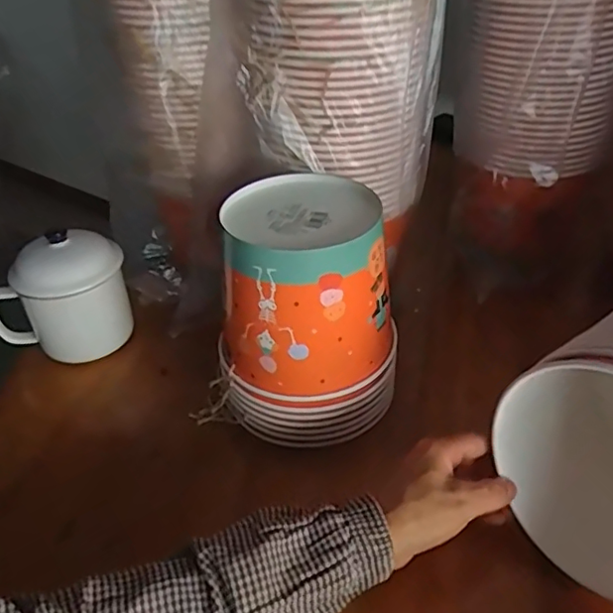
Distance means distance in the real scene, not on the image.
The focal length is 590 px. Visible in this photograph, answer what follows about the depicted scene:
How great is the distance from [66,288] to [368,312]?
0.292 metres

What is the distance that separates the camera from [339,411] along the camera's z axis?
0.503m

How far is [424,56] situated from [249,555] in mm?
416

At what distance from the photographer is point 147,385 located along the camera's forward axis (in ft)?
1.954

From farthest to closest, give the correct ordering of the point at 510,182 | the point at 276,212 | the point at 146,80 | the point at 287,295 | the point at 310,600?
the point at 510,182
the point at 146,80
the point at 276,212
the point at 287,295
the point at 310,600

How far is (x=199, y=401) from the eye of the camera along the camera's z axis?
0.558 m

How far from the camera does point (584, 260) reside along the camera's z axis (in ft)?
2.329

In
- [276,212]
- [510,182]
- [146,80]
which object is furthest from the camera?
[510,182]

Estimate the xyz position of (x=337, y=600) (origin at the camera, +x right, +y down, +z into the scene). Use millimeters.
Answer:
(20, 188, 376)

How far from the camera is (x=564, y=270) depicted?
0.715m

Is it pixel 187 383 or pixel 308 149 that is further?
pixel 187 383

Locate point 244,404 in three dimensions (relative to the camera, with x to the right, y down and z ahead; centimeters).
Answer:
(-5.5, 8.6, 52.0)

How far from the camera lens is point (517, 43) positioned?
1.876 ft

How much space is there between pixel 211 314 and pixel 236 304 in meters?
0.160

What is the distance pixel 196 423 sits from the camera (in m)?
0.548

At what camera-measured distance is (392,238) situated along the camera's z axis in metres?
0.590

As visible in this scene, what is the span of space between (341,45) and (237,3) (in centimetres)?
11.3

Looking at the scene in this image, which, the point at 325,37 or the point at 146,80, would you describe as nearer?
the point at 325,37

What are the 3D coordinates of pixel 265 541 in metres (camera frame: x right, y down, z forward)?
(-0.026, 0.145, 0.365)

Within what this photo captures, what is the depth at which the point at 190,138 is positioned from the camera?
589 millimetres

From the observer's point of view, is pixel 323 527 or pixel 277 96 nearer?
pixel 323 527

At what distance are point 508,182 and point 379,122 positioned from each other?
0.200 meters

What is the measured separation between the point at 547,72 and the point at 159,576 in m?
0.546
